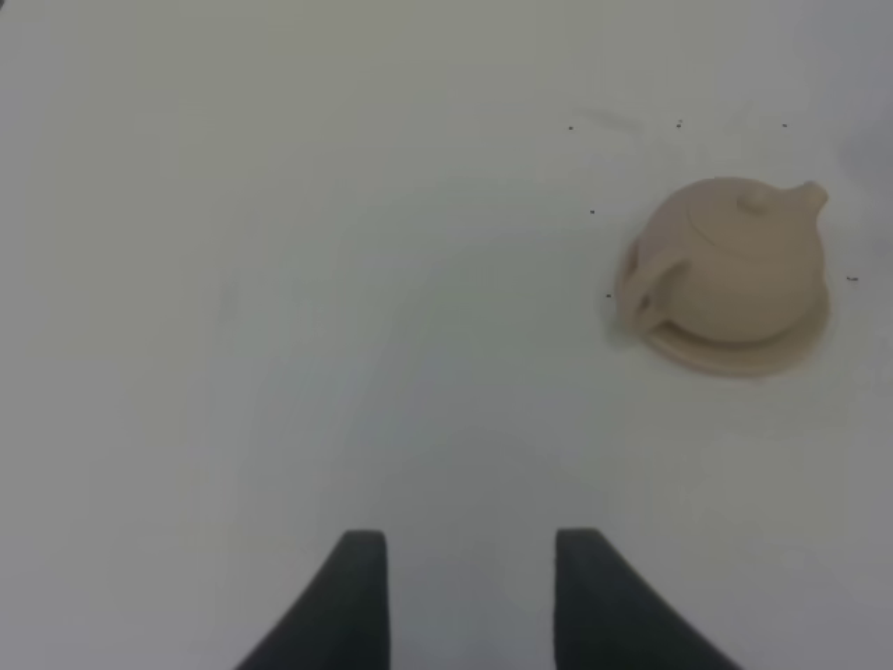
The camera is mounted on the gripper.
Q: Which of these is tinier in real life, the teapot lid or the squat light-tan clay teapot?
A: The teapot lid
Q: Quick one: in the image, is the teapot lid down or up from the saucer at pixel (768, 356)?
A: Up
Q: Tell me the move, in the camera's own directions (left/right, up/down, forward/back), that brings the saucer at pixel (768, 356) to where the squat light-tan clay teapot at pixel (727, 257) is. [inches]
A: Left 1.0 inches, then up 1.8 inches, then back 0.8 inches
